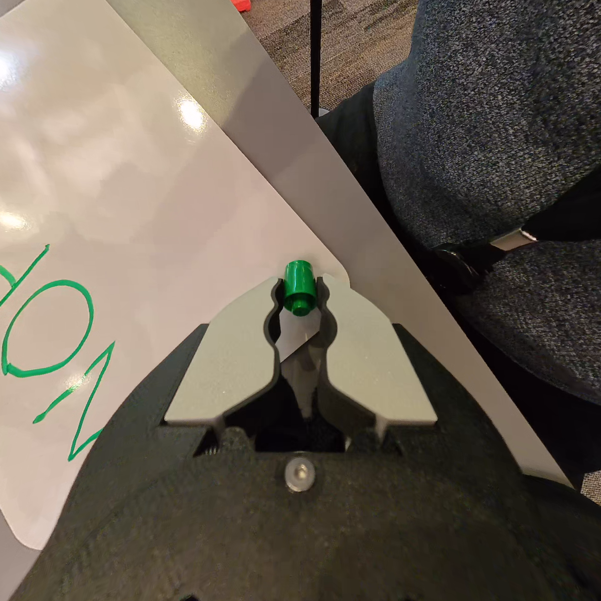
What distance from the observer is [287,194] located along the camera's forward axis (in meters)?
0.157

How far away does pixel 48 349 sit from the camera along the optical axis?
14.9 cm

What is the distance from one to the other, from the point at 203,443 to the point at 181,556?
0.81 inches

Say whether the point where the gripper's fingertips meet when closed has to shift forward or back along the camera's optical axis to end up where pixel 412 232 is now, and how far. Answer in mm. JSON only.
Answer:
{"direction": "forward", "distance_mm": 36}

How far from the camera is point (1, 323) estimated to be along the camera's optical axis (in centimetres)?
15.3

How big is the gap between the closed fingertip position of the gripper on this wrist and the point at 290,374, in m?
0.053

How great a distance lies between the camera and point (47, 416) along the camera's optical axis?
0.144 m

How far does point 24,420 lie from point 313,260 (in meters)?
0.189

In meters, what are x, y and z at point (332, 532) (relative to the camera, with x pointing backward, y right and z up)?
(-0.042, 0.005, -0.039)

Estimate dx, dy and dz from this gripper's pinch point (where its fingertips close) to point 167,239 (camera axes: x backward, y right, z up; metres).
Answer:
(-0.013, -0.083, 0.027)

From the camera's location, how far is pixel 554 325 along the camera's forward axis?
116 mm

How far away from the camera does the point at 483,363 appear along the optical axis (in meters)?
0.138

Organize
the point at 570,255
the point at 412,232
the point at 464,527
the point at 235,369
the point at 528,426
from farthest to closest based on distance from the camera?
the point at 412,232
the point at 528,426
the point at 570,255
the point at 235,369
the point at 464,527

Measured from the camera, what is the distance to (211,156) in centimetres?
16.3

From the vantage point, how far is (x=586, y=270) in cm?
9.8

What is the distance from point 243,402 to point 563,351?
148 millimetres

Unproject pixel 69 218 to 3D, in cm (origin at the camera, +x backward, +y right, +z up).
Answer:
(-16.1, -14.7, 5.2)

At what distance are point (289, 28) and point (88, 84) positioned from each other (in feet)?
4.501

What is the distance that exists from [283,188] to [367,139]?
14.6 cm

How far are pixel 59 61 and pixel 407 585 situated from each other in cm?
31.4

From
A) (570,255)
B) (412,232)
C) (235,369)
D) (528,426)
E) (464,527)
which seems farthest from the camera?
(412,232)

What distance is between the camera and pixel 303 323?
14.5 cm

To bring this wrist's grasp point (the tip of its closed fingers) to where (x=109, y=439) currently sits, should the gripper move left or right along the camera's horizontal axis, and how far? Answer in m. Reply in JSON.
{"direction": "left", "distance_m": 0.045}

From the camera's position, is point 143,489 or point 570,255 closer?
point 143,489

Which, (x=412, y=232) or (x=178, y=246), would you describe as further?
(x=412, y=232)

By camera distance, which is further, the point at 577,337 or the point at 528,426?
the point at 528,426

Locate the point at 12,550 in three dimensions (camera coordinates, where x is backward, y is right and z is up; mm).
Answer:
(-135, -154, -134)
